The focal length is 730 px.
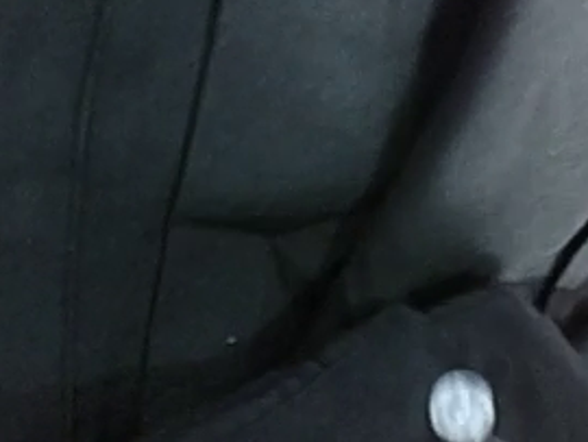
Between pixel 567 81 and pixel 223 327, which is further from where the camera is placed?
pixel 567 81

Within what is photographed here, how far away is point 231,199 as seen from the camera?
148 millimetres

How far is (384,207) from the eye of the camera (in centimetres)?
16.5

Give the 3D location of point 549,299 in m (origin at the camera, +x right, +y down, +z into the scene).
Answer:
(0.070, 0.022, 0.193)

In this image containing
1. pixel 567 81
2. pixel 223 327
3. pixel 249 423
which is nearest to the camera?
pixel 249 423

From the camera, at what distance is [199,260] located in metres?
0.147

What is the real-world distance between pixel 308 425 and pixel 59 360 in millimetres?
48

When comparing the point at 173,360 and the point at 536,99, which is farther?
the point at 536,99

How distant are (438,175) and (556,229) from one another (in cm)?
4.8

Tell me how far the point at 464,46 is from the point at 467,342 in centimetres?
7.0

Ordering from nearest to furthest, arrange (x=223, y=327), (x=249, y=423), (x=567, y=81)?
1. (x=249, y=423)
2. (x=223, y=327)
3. (x=567, y=81)

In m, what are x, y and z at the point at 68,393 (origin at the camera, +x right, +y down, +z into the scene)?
(-0.044, 0.033, 0.134)

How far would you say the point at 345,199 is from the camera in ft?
0.529

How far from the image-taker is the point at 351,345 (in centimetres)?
14.7

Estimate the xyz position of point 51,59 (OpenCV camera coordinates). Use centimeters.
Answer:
(-4.4, -2.8, 12.4)

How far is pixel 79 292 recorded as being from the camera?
0.133m

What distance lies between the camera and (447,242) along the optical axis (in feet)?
0.544

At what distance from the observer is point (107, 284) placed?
13.6 centimetres

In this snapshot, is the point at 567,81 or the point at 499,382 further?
the point at 567,81

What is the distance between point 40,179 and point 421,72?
3.49 inches

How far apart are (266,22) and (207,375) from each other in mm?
74

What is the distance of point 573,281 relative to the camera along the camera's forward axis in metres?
0.199

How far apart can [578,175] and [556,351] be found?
60mm
